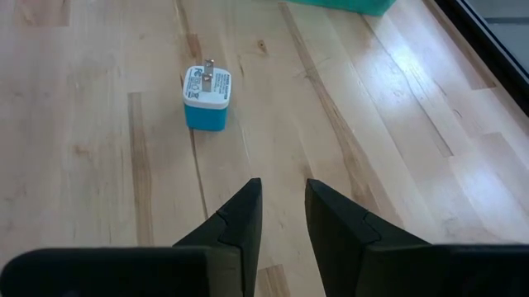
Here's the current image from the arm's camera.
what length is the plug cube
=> around 53 millimeters
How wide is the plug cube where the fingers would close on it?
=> around 32 millimeters
